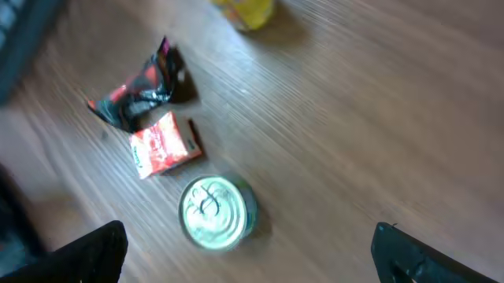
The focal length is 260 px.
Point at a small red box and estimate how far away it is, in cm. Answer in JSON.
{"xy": [161, 145], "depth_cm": 27.6}
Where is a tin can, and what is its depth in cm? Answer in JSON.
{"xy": [216, 212], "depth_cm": 24.2}
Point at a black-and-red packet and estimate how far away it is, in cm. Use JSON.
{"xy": [142, 90], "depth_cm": 29.6}
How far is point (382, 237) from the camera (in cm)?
8.8
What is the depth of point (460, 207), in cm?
20.5
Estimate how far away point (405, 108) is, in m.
0.22
